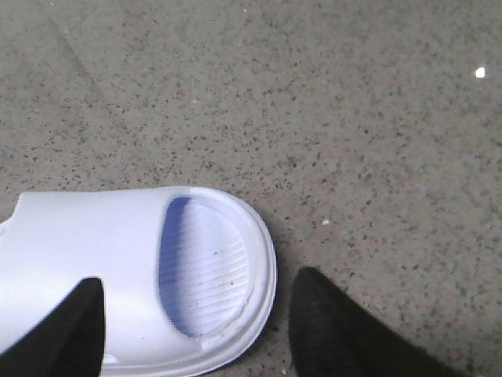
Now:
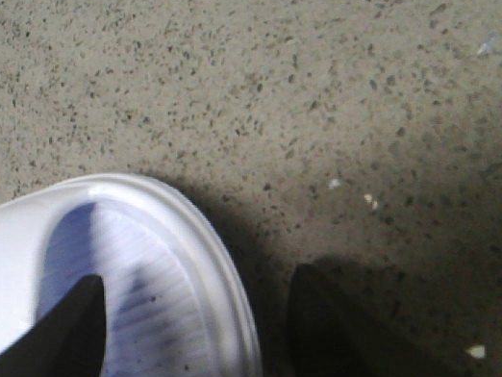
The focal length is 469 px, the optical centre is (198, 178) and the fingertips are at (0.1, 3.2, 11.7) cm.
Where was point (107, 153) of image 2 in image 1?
[191, 183]
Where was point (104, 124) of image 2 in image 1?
[193, 166]
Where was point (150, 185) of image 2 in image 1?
[227, 194]
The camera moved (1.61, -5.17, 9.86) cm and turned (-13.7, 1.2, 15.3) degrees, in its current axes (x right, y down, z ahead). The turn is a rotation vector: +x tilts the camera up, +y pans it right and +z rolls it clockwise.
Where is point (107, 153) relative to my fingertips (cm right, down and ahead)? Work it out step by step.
Same point in image 1: (191, 183)
Lens distortion: small
Without the rotation = (191, 183) rotated by (13.7, -1.2, -15.3) degrees = (167, 73)
Shift in y = 73 - 153 = -80 px
Pixels from centre = 73 - 178 = -105 px
Depth = (focal length * move down - pixels from centre * move ahead) / shift = (469 * (-5.17) - (-105) * 9.86) / (-80) = (-2424.73 - (-1035.3)) / (-80) = -1389.43 / (-80) = 17.4 cm
Right of the camera = (x - centre x) * depth / focal length = (107 - 198) * 17.4 / 469 = -3.4 cm
Down from the camera = (y - centre y) * depth / focal length = (153 - 178) * 17.4 / 469 = -0.9 cm
From the fingertips = (right, down, depth) - fingertips = (-3.4, -0.9, 17.4) - (0.1, 3.2, 11.7) = (-3.5, -4.1, 5.7) cm
Would the fingertips close on that exact spot? no
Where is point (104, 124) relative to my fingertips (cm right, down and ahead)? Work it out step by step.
Same point in image 1: (193, 166)
Lens distortion: small
Without the rotation = (193, 166) rotated by (13.7, -1.2, -15.3) degrees = (164, 55)
Shift in y = 55 - 124 = -69 px
Pixels from centre = 55 - 178 = -123 px
Depth = (focal length * move down - pixels from centre * move ahead) / shift = (469 * (-5.17) - (-123) * 9.86) / (-69) = (-2424.73 - (-1212.78)) / (-69) = -1211.95 / (-69) = 17.6 cm
Right of the camera = (x - centre x) * depth / focal length = (104 - 198) * 17.6 / 469 = -3.5 cm
Down from the camera = (y - centre y) * depth / focal length = (124 - 178) * 17.6 / 469 = -2.0 cm
From the fingertips = (right, down, depth) - fingertips = (-3.5, -2.0, 17.6) - (0.1, 3.2, 11.7) = (-3.6, -5.2, 5.9) cm
Would the fingertips close on that exact spot? no
